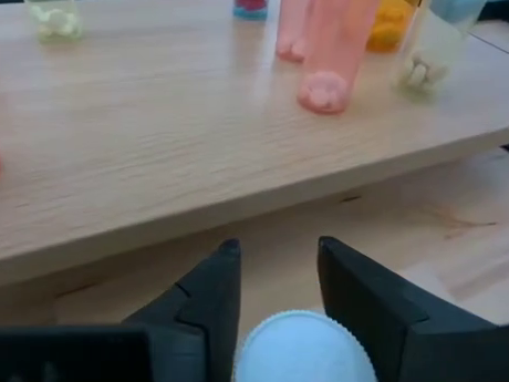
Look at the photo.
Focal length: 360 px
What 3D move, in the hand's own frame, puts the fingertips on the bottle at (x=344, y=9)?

right 2.5 cm, then up 7.3 cm, then forward 4.4 cm

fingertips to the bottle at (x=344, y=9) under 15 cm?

yes

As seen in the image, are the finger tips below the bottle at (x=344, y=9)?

yes

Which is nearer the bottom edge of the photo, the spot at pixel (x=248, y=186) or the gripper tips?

the gripper tips

